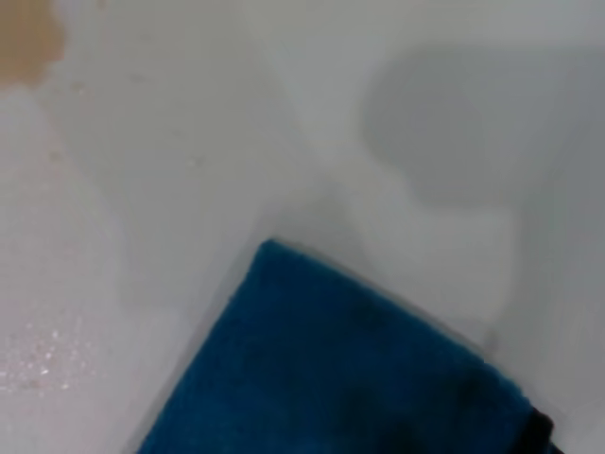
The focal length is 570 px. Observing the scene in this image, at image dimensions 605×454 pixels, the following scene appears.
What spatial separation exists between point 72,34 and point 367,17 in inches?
3.76

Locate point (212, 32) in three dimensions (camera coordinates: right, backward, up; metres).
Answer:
(-0.031, -0.187, 0.064)

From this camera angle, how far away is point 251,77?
189 millimetres

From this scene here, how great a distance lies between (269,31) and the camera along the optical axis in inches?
7.50

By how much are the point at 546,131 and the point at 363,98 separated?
0.067 m

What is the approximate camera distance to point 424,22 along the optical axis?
19.9 cm

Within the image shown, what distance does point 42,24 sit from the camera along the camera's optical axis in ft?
0.587

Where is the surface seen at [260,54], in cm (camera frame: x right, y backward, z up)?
(-1.6, -19.0, 5.7)

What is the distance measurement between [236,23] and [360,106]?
4.9 cm

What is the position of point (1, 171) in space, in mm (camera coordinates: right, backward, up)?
(-94, -176, 17)

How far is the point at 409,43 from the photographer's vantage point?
0.198 m

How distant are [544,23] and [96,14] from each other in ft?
0.501

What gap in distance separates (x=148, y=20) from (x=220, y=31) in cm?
2.3

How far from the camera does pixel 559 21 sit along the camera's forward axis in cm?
20.7

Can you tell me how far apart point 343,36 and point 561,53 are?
8.0 cm

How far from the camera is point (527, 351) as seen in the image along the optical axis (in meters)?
0.201

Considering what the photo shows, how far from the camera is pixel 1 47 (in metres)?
0.177

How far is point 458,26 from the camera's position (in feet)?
0.659
